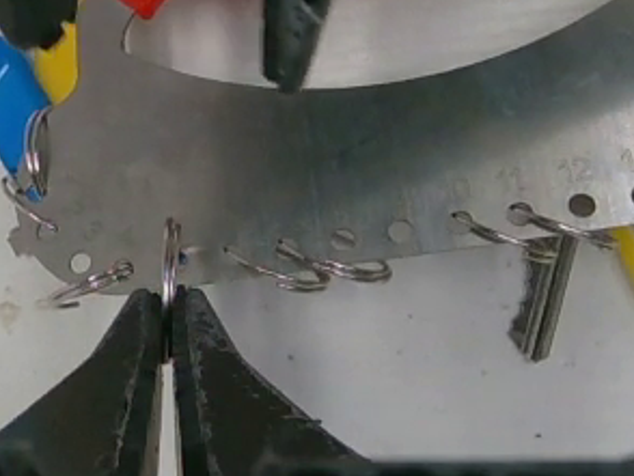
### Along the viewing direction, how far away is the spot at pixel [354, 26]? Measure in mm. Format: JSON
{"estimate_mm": 185}

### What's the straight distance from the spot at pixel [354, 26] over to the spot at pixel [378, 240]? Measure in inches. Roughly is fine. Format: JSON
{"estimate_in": 2}

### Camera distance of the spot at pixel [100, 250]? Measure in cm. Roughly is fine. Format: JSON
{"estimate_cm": 16}

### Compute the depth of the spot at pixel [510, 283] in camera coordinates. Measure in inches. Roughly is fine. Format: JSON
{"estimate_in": 7}

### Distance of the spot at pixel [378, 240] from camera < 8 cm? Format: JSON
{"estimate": false}

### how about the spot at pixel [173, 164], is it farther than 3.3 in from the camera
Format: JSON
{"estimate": true}

